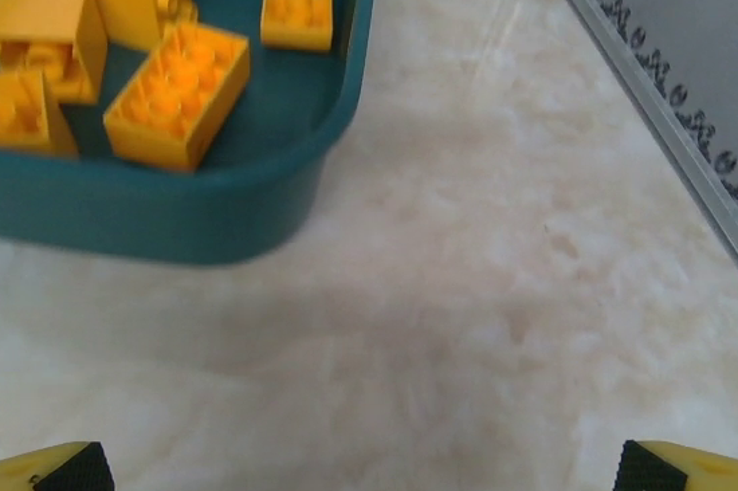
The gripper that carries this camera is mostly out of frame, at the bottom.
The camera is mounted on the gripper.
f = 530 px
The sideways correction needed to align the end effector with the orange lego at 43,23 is 12.2 cm to the left.
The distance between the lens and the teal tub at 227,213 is 15.5 cm.
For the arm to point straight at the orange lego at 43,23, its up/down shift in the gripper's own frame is 7.1 cm up.
